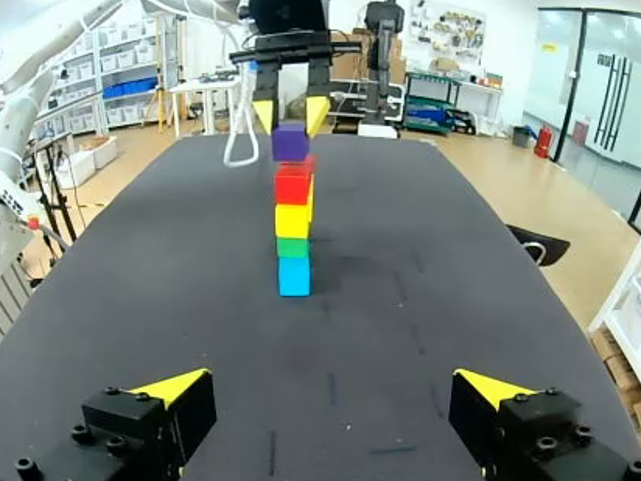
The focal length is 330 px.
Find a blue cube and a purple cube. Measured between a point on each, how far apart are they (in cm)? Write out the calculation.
Blue cube: pixel (294, 270), depth ~ 32.3 cm
Purple cube: pixel (291, 142), depth ~ 28.0 cm
Offset across the image ~ 11.6 cm
Depth offset = 32.3 - 28.0 = 4.3 cm
Distance = sqrt(offset across the image**2 + depth offset**2) = sqrt(11.6**2 + 4.3**2) = 12.4 cm
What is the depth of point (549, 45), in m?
3.596
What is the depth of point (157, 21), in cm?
286.2
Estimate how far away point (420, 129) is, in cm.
416.5
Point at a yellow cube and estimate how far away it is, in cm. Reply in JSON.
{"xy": [291, 217], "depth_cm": 30.3}
